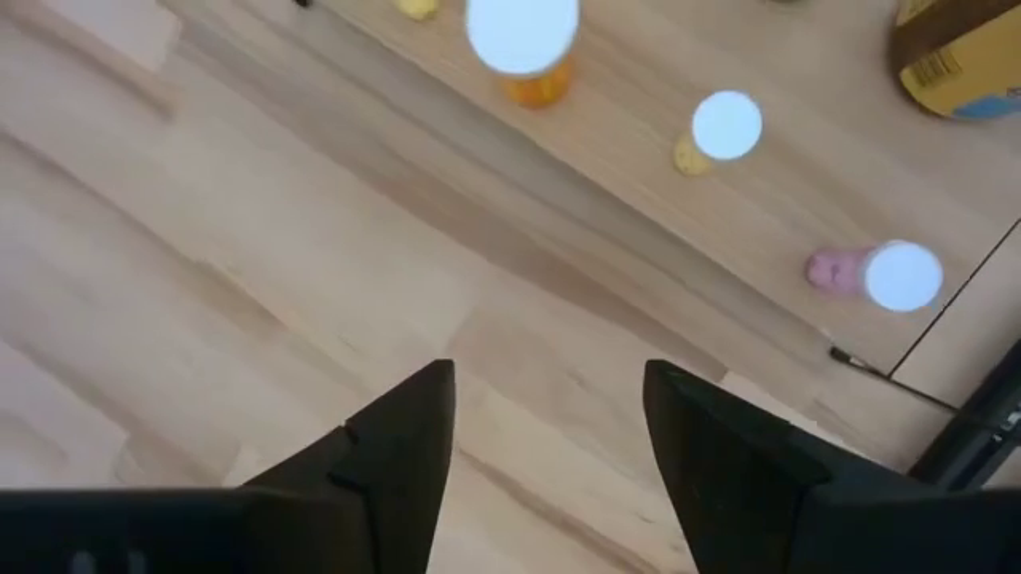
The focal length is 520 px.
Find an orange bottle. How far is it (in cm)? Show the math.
Location: (525, 40)
Edges: (476, 54), (568, 54)
Span in the image = 568 - 476 = 92 px
True span ≈ 3.8 cm
Distance from the camera = focal length * true span / span in the image = 520 * 3.8 / 92 = 21.5 cm
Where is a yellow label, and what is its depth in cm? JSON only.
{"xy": [957, 62], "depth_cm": 20.6}
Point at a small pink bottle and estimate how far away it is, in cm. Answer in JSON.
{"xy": [879, 273], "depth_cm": 20.0}
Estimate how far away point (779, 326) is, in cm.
30.5
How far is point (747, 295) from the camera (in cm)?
30.6
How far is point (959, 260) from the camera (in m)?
0.249
